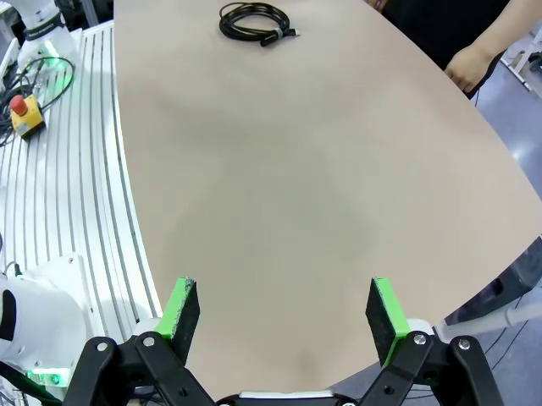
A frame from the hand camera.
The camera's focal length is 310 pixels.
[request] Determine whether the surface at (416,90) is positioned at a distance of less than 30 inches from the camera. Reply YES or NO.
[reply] YES
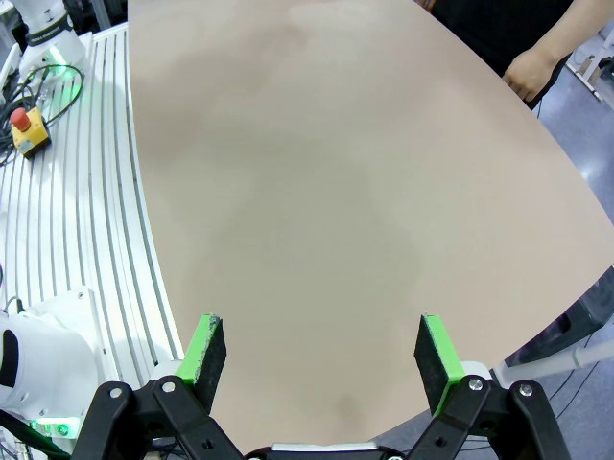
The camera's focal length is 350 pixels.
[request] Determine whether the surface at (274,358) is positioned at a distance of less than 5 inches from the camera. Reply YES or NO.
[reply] NO
